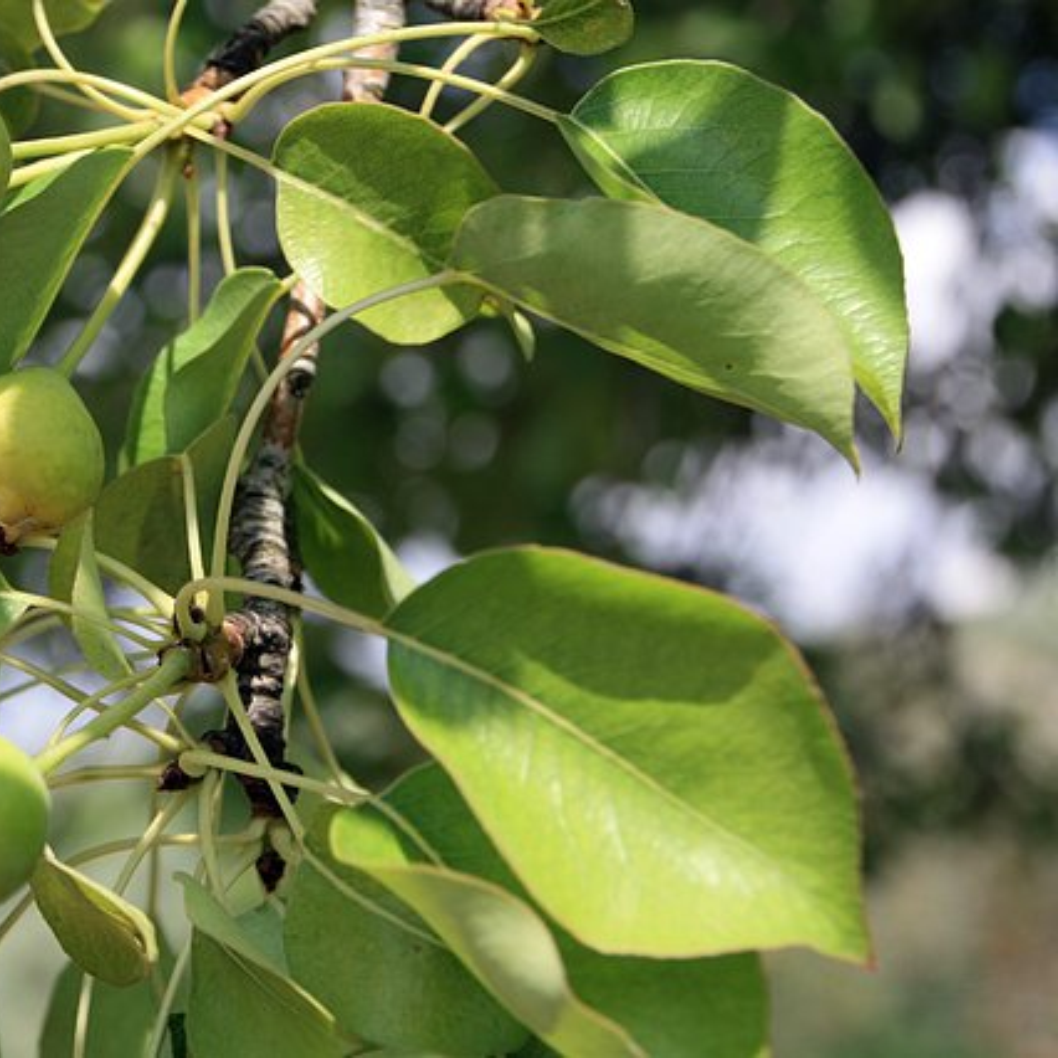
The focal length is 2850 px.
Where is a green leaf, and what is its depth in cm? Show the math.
Location: (637, 753)
Edge pixels: (418, 589), (865, 932)
Apparent size = √((865 - 418)² + (932 - 589)²) = 563 px
Real size ≈ 7.0 cm
Distance = focal length · real size / apparent size = 2850 · 7.0 / 563 = 35.4 cm
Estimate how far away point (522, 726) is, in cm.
36.7
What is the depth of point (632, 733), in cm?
35.8
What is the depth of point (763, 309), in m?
0.385
